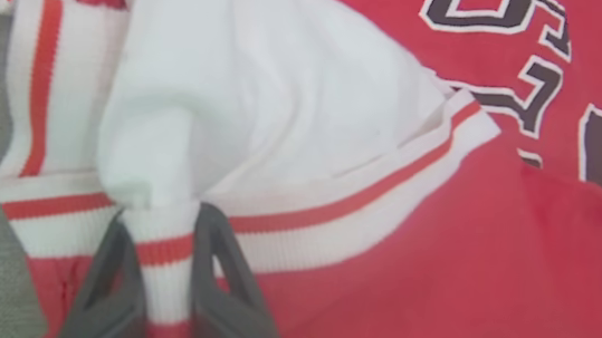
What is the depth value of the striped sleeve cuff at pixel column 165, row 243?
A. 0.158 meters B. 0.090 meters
B
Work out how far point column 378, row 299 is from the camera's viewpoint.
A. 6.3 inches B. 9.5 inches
A
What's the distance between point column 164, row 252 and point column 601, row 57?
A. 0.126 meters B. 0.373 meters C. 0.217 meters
C
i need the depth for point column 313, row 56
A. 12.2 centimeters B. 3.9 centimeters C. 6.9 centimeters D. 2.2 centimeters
A
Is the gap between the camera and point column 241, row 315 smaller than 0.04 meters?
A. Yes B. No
B
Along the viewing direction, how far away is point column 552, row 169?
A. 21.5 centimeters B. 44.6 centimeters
A
